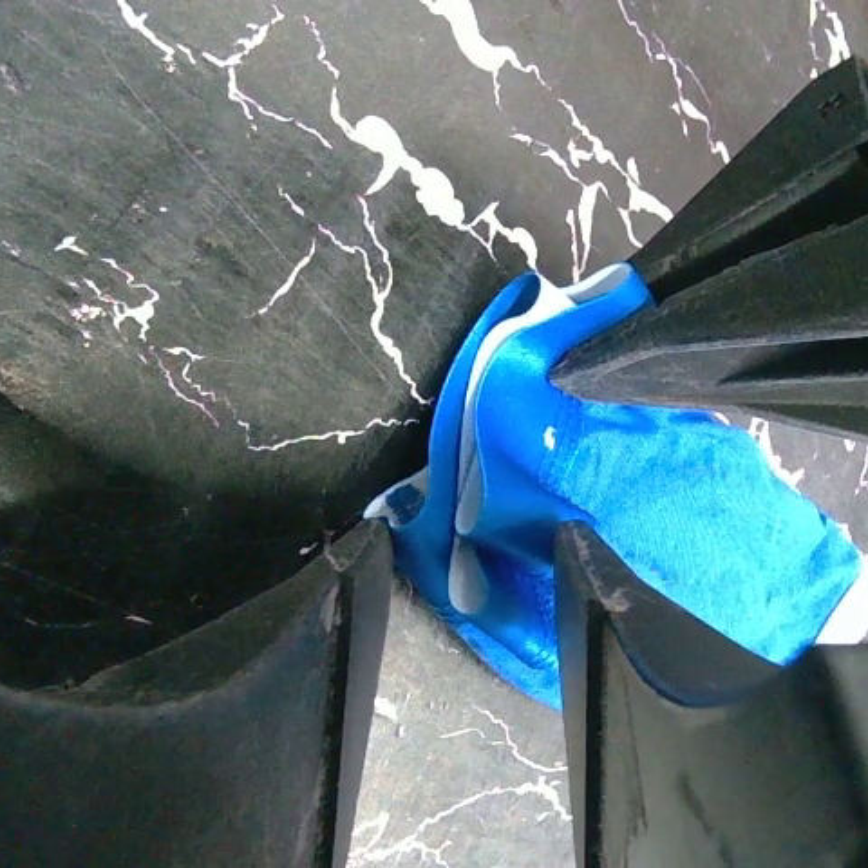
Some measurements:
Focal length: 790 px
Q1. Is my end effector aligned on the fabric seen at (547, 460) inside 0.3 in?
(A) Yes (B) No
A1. (B)

